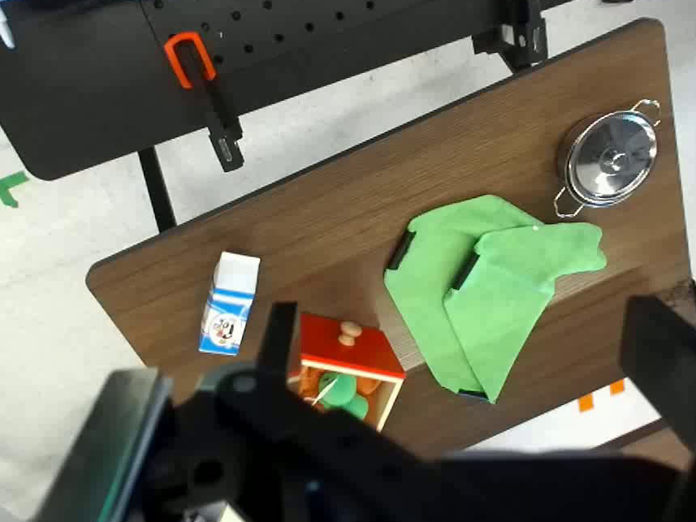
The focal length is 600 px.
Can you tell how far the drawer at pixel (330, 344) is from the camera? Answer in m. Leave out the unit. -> 0.628
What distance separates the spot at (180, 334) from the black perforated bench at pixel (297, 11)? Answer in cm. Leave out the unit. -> 35.1
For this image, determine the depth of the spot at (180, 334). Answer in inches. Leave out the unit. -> 25.3
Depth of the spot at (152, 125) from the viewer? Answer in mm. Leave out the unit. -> 504
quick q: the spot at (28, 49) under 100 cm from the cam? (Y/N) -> Y
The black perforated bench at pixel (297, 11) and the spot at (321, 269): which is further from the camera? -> spot at (321, 269)
